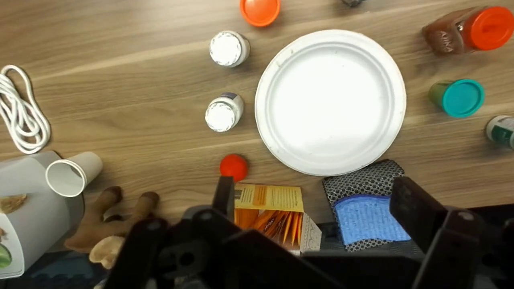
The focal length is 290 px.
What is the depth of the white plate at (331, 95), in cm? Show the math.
Physical span ≈ 21.7 cm
Opposite edges: (258, 126), (402, 78)
Span in pixels = √((402 − 258)² + (126 − 78)²) = 152 px
Distance = focal length × physical span ÷ span in pixels = 290 × 21.7 ÷ 152 = 41.4 cm
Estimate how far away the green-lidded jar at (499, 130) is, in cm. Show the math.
Physical span ≈ 4.3 cm
Opposite edges: (499, 115), (499, 144)
Span in pixels = 144 − 115 = 29 px
Distance = focal length × physical span ÷ span in pixels = 290 × 4.3 ÷ 29 = 43.0 cm
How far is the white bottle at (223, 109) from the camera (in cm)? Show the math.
Physical span ≈ 4.6 cm
Opposite edges: (215, 98), (235, 125)
Span in pixels = √((235 − 215)² + (125 − 98)²) = 34 px
Distance = focal length × physical span ÷ span in pixels = 290 × 4.6 ÷ 34 = 39.2 cm
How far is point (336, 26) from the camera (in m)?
0.42
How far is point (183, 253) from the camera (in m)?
0.11
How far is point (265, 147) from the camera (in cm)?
48.3
